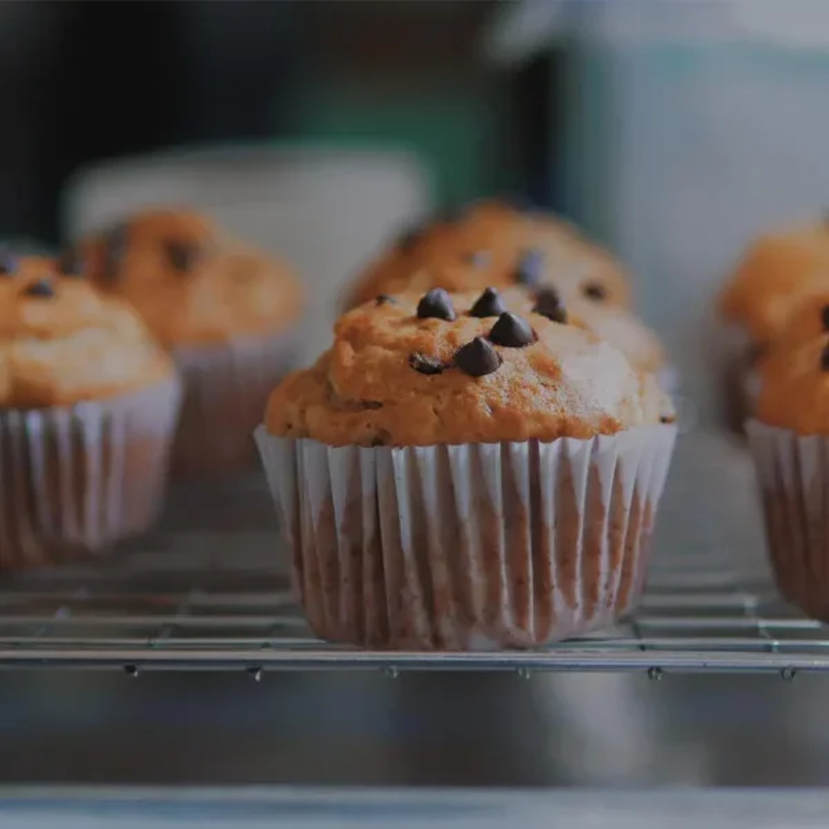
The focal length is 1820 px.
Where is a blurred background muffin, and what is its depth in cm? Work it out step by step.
Position in the image: (496, 256)
Edge pixels: (358, 275), (621, 264)
Apparent size = √((621 − 358)² + (275 − 264)²) = 263 px
True size ≈ 6.2 cm
Distance from the camera = focal length × true size / apparent size = 1820 × 6.2 / 263 = 42.9 cm
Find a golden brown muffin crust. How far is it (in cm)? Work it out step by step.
Position in the image: (462, 380)
Edge pixels: (285, 380), (655, 383)
Apparent size = √((655 − 285)² + (383 − 380)²) = 370 px
True size ≈ 6.3 cm
Distance from the camera = focal length × true size / apparent size = 1820 × 6.3 / 370 = 31.0 cm
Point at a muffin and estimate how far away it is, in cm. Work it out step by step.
Position in the image: (464, 475)
Edge pixels: (270, 475), (663, 471)
Apparent size = √((663 − 270)² + (475 − 471)²) = 393 px
True size ≈ 6.8 cm
Distance from the camera = focal length × true size / apparent size = 1820 × 6.8 / 393 = 31.5 cm
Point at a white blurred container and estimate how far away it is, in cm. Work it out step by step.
Position in the image: (271, 206)
Edge pixels: (69, 184), (423, 214)
Apparent size = √((423 − 69)² + (214 − 184)²) = 355 px
True size ≈ 10.0 cm
Distance from the camera = focal length × true size / apparent size = 1820 × 10.0 / 355 = 51.3 cm
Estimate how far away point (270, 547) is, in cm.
38.5
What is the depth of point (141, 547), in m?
0.388
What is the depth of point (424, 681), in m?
0.339
